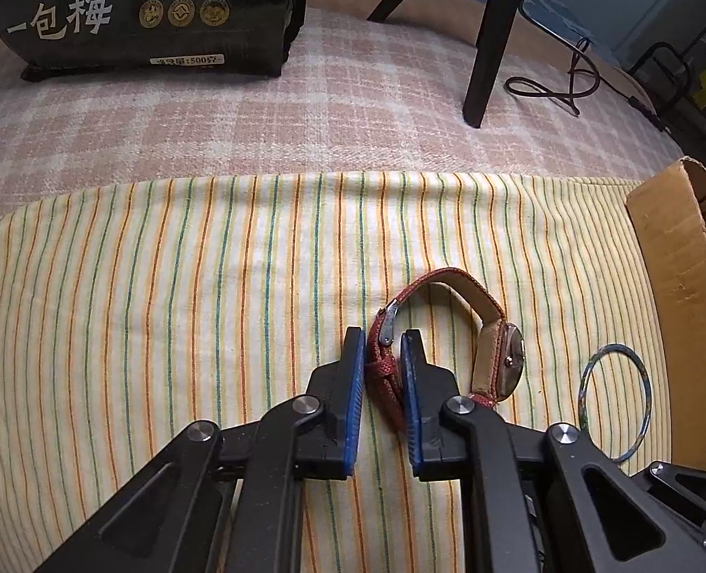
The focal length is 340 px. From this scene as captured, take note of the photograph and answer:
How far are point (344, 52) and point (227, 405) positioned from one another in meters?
0.214

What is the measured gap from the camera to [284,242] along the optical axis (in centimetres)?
13.6

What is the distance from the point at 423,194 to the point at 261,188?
0.074 metres

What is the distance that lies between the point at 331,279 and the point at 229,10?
5.65 inches

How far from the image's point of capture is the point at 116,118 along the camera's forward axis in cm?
13.6

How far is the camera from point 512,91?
0.699 ft

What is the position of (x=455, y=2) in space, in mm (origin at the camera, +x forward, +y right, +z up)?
(257, 104, 299)

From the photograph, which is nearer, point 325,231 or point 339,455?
point 339,455

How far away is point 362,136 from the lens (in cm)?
16.3

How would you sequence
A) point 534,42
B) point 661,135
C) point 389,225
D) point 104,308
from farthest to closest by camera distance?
point 661,135, point 534,42, point 389,225, point 104,308

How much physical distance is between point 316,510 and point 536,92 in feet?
1.045

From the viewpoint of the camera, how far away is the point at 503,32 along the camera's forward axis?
15.1cm

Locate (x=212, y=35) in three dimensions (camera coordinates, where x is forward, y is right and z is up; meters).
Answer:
(0.132, -0.078, 0.127)

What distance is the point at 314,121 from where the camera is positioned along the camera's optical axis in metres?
0.161

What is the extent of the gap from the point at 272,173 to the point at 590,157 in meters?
0.241

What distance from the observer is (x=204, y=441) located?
0.071m

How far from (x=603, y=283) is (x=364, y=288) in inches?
5.83

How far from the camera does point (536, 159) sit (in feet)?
0.622

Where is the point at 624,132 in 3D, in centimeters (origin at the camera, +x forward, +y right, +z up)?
(24.8, 28.5, 15.6)

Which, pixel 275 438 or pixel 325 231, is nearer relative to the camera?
pixel 275 438

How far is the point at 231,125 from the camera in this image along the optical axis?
150mm

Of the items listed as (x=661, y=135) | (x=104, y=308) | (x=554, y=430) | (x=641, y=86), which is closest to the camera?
(x=554, y=430)

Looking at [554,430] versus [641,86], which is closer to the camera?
[554,430]
